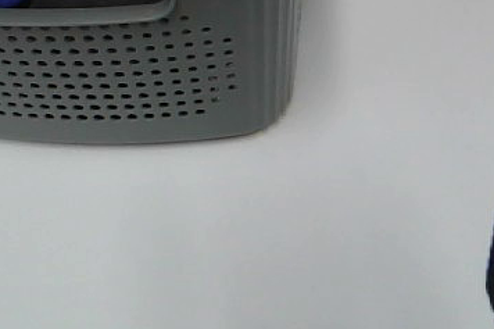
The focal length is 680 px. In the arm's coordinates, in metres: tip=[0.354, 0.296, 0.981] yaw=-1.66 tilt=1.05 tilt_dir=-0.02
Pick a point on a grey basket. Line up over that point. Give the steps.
Grey basket: pixel (110, 63)
Going straight down, the gripper lands: below the image
Error right in the image ~ -0.070 m
Error up in the image ~ 0.179 m
Image right, in the arm's axes = (cos(yaw), sin(yaw)) = (cos(-1.66), sin(-1.66)) = (-0.089, -0.996)
Image up, in the arm's axes = (-sin(yaw), cos(yaw)) = (0.996, -0.089)
Move = error right * image right + error up * image up = -0.070 * (-0.089, -0.996) + 0.179 * (0.996, -0.089) = (0.185, 0.054) m
Goal = tip + move = (0.354, 0.296) + (0.185, 0.054) = (0.539, 0.350) m
Distance to move = sqrt(0.185**2 + 0.054**2) = 0.193 m
Lined up before moving (within 0.02 m)? 0.193 >= 0.02, so no
